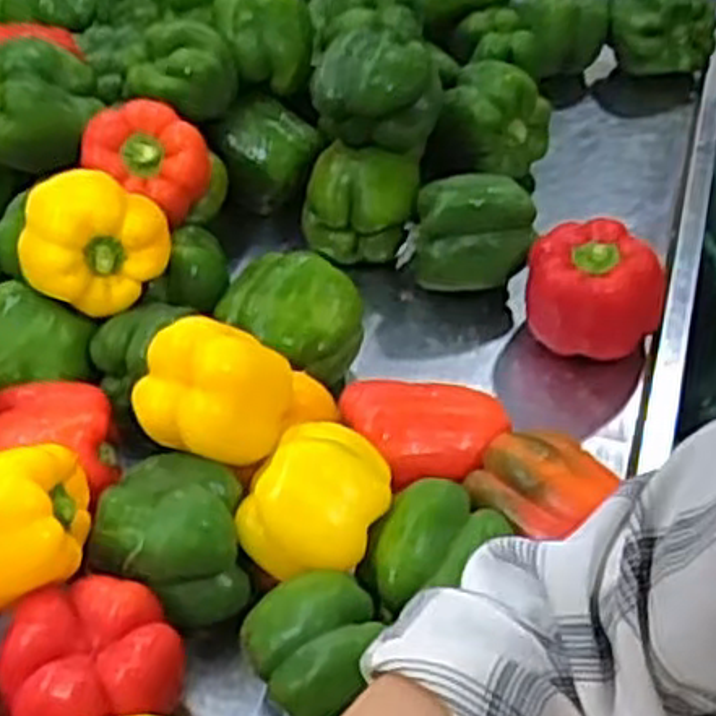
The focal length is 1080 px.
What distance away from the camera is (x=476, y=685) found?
0.321m

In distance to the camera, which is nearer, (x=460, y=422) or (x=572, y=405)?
(x=460, y=422)

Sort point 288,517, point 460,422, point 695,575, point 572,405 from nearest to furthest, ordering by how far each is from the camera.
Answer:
point 695,575 < point 288,517 < point 460,422 < point 572,405

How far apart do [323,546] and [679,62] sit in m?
0.702

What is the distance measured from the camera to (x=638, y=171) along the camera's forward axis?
1.002 meters

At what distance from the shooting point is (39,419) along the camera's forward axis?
64.4cm

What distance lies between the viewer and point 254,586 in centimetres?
64.4

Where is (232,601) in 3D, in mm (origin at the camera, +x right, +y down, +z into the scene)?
(-73, 142, 624)

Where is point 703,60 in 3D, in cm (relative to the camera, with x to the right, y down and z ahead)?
(33.8, -28.9, 108.4)

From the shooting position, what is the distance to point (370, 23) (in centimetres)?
86.3

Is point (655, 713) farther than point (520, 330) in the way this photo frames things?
No

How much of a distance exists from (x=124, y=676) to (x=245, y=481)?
15.1 cm

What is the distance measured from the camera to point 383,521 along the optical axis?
1.986 ft

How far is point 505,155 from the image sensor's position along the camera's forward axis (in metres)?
0.944

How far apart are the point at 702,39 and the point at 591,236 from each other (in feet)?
1.216

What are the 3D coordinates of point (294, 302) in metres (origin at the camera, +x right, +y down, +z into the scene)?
(-0.043, -0.037, 0.743)

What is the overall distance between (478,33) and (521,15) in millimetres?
48

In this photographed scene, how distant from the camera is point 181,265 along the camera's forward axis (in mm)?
773

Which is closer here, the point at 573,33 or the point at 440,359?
the point at 440,359

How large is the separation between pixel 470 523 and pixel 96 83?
0.484 m

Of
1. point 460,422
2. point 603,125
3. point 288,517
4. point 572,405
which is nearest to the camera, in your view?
point 288,517

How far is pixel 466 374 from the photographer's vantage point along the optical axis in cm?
82.3

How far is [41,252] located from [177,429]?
0.532ft
